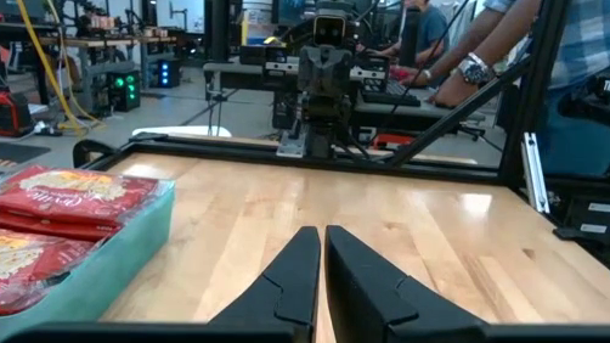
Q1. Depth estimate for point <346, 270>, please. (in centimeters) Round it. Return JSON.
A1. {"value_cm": 8}

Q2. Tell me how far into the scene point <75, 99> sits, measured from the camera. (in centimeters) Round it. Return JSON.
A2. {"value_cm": 427}

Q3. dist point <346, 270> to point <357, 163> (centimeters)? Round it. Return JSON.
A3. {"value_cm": 68}

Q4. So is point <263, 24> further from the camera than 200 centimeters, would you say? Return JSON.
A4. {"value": false}

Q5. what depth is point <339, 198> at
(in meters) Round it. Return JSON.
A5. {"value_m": 0.62}

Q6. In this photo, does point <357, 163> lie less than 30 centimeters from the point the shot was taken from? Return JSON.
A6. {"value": false}

